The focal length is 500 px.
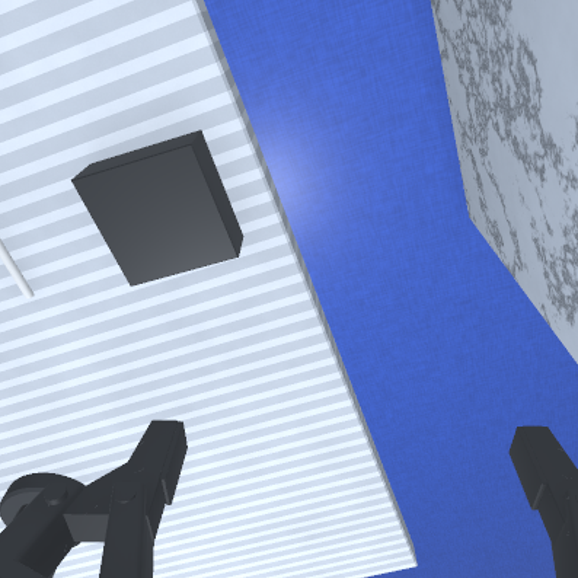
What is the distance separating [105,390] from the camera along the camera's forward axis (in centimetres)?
44.6

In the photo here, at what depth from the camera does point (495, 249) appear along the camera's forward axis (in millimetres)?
1078

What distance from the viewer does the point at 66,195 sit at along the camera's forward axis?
0.355 m

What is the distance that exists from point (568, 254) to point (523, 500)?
1.532m

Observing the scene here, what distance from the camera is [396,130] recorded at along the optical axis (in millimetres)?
1160

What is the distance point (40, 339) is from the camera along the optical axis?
41.9 cm

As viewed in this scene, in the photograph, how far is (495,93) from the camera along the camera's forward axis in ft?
2.565

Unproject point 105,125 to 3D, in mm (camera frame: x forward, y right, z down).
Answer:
(331, -117, -105)

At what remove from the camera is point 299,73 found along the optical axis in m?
1.105

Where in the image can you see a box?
[162, 208]

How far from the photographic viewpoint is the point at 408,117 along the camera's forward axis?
3.753ft

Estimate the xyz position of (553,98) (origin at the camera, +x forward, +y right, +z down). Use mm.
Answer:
(577, 313, -225)
